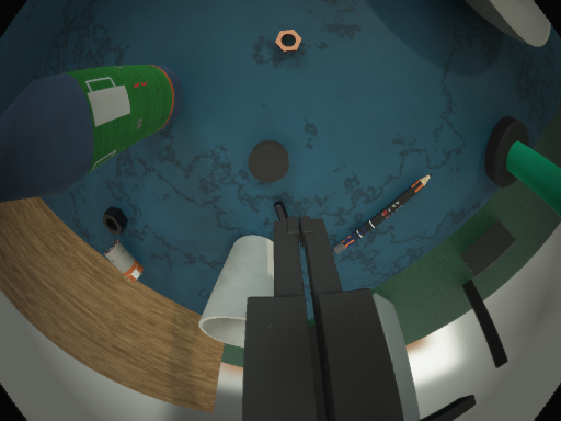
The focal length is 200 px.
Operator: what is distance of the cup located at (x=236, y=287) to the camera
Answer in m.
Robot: 0.155 m
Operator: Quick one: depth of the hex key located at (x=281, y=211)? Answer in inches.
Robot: 7.5 in
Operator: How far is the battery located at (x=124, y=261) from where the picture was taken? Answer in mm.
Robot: 232 mm
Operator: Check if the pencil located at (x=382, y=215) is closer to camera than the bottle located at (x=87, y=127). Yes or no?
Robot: no
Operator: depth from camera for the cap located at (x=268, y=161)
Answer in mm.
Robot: 157 mm
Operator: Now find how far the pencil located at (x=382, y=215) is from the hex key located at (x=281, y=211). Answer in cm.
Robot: 10.3 cm
